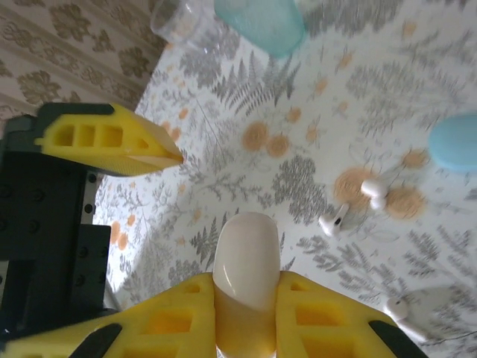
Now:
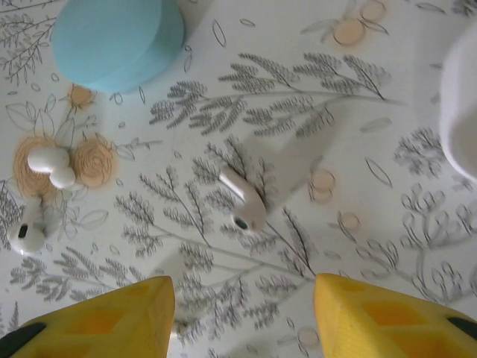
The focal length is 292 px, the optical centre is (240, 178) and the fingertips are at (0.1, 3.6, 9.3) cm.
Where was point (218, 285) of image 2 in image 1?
[476, 326]
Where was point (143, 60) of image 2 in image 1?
out of view
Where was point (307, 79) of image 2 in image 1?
out of view
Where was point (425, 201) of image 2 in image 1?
out of view
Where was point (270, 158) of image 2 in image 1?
out of view
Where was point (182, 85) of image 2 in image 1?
out of view
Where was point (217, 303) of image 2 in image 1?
[468, 338]
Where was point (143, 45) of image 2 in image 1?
out of view
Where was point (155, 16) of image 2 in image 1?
out of view
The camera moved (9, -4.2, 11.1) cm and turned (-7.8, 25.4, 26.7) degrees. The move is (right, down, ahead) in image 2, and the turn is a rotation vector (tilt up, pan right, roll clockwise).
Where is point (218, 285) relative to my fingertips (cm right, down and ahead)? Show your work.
In image 1: (476, 326)
Lens distortion: small
Corrected for the turn = (476, 326) rotated by (7.8, -25.4, -26.7) degrees = (331, 189)
Shift in x = 331 − 218 = 113 px
Pixels from centre = 331 − 240 = 91 px
Depth = (focal length × move right − pixels from centre × move ahead) / shift = (292 × 9 − 91 × 11.1) / 113 = (2628 − 1010.1) / 113 = 1617.9 / 113 = 14.3 cm
Right of the camera = (x − centre x) × depth / focal length = (218 − 240) × 14.3 / 292 = -1.1 cm
Down from the camera = (y − centre y) × depth / focal length = (285 − 178) × 14.3 / 292 = 5.2 cm
From the fingertips = (right, down, depth) − fingertips = (-1.1, 5.2, 14.3) − (0.1, 3.6, 9.3) = (-1.2, 1.6, 5.0) cm
Would closing now pinch that exact spot? no
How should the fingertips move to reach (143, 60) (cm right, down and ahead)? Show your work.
In image 1: out of view, so can't triangulate
Depth ≈ 12.1 cm
Right of the camera = (x − centre x) × depth / focal length = (143 − 240) × 12.1 / 292 = -4.0 cm
Down from the camera = (y − centre y) × depth / focal length = (60 − 178) × 12.1 / 292 = -4.9 cm
From the fingertips = (right, down, depth) − fingertips = (-4.0, -4.9, 12.1) − (0.1, 3.6, 9.3) = (-4.1, -8.5, 2.8) cm
Would closing now pinch that exact spot? no
